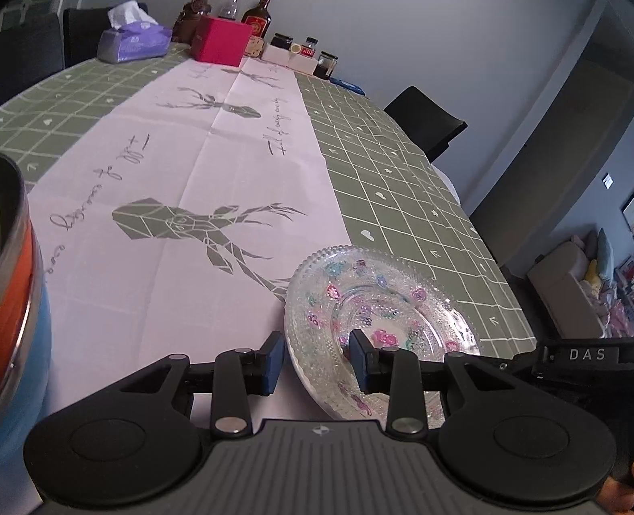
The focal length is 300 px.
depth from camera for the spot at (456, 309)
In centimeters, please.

22.3 cm

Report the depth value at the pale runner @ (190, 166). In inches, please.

10.5 in

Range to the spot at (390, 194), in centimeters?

40.8 cm

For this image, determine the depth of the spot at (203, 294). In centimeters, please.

17.8 cm

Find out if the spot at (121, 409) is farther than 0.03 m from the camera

Yes

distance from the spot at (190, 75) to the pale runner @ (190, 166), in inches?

14.5 in

